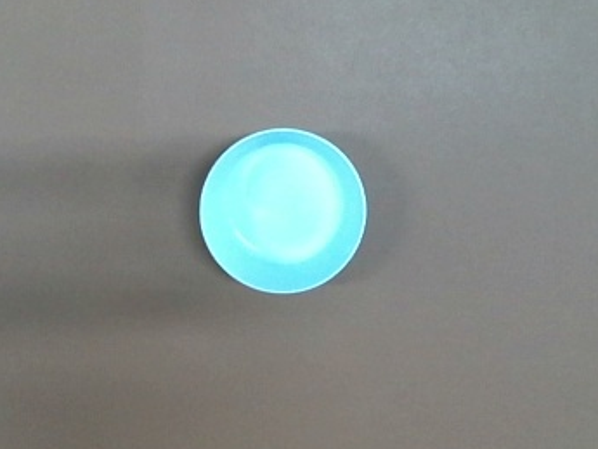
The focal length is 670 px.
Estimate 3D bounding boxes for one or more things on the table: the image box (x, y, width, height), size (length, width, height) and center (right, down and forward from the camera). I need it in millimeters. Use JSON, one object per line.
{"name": "light blue bowl", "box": [199, 128, 168, 167], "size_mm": [119, 118, 24], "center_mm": [-13, -11, 510]}

